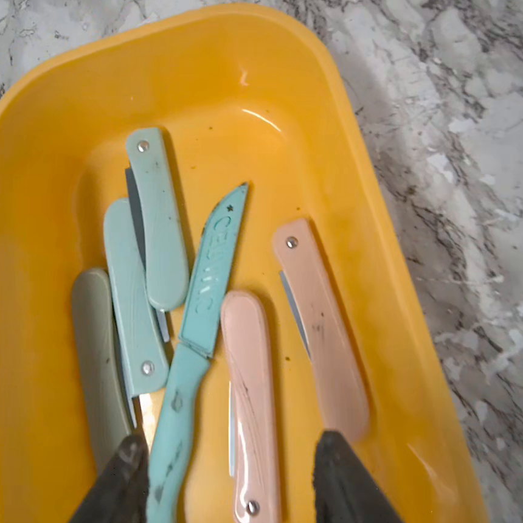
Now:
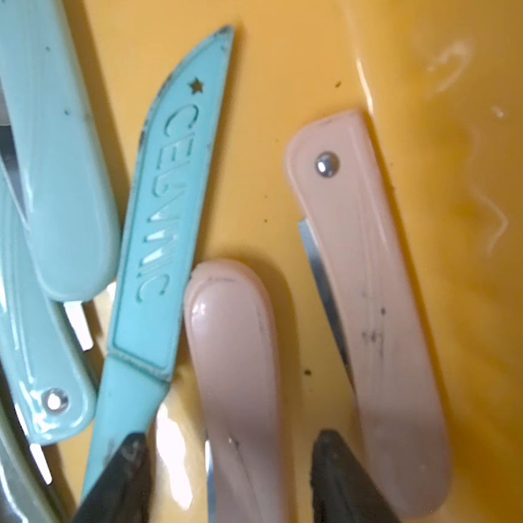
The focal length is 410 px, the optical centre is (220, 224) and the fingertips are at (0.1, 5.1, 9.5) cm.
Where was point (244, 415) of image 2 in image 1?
[250, 372]
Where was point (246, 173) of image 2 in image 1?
[253, 249]
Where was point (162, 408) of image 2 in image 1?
[206, 374]
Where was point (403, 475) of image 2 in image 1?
[339, 405]
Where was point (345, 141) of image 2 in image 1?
[300, 231]
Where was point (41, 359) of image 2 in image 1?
[142, 344]
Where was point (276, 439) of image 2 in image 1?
[268, 386]
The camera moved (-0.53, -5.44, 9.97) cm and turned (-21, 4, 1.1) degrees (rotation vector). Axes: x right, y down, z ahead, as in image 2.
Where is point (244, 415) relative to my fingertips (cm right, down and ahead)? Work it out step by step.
Same point in image 1: (250, 372)
Lens distortion: small
With the camera's turn undone = (250, 372) rotated by (21, -4, -1.1) degrees = (221, 215)
Parallax in y = 215 - 415 = -200 px
Pixels from centre = 215 - 224 = -9 px
Depth = (focal length * move down - pixels from centre * move ahead) / parallax = (410 * (-5.44) - (-9) * 9.97) / (-200) = (-2230.4 - (-89.73)) / (-200) = -2140.67 / (-200) = 10.7 cm
Right of the camera: about 0.6 cm
Down from the camera: about 4.6 cm
From the fingertips = (right, down, depth) - fingertips = (0.6, 4.6, 10.7) - (0.1, 5.1, 9.5) = (0.5, -0.5, 1.2) cm
Between the fingers? maybe
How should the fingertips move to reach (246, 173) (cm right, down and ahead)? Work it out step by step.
Same point in image 1: (253, 249)
Lens distortion: small
With the camera's turn undone = (253, 249) rotated by (21, -4, -1.1) degrees = (224, 94)
Parallax in y = 94 - 173 = -79 px
Pixels from centre = 94 - 224 = -130 px
Depth = (focal length * move down - pixels from centre * move ahead) / parallax = (410 * (-5.44) - (-130) * 9.97) / (-79) = (-2230.4 - (-1296.1)) / (-79) = -934.3 / (-79) = 11.8 cm
Right of the camera = (x - centre x) * depth / focal length = (246 - 220) * 11.8 / 410 = 0.7 cm
Down from the camera = (y - centre y) * depth / focal length = (173 - 224) * 11.8 / 410 = -1.5 cm
From the fingertips = (right, down, depth) - fingertips = (0.7, -1.5, 11.8) - (0.1, 5.1, 9.5) = (0.6, -6.6, 2.3) cm
Between the fingers? no
